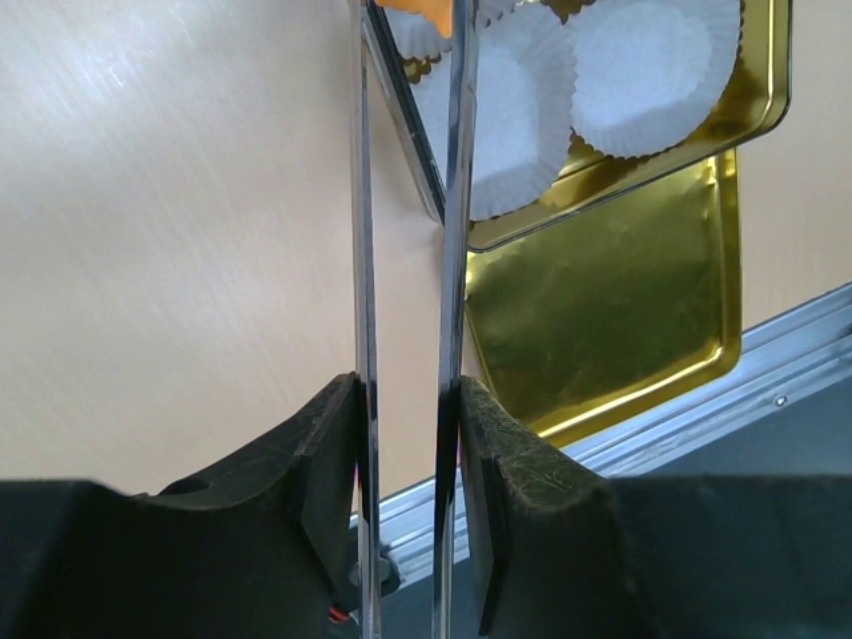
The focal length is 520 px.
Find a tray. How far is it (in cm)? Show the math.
Position in the image: (602, 316)
Endpoints: (481, 362), (739, 261)
Size in pixels = √((739 − 481)² + (362 − 261)²) = 277 px
Physical size ≈ 18.0 cm
Depth = focal length × physical size ÷ size in pixels = 520 × 18.0 ÷ 277 = 33.8 cm
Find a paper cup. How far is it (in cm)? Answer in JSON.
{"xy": [655, 59], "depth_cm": 25.8}
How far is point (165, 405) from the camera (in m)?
0.286
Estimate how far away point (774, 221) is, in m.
0.335
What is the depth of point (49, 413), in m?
0.272
